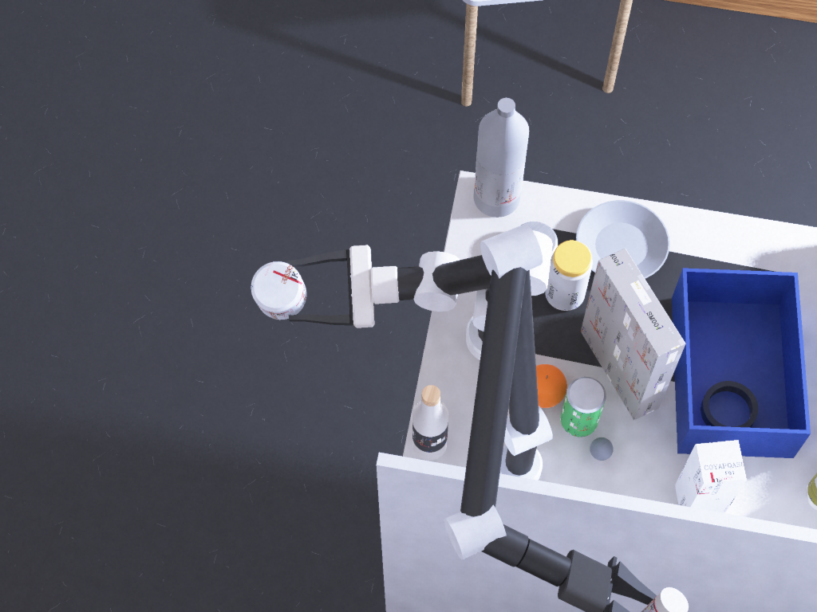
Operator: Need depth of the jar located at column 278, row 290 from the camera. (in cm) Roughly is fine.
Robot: 252cm
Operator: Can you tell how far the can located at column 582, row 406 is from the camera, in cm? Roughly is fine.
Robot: 243cm
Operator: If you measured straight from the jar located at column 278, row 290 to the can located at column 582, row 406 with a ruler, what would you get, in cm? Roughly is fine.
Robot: 56cm
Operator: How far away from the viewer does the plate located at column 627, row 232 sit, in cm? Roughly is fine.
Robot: 271cm
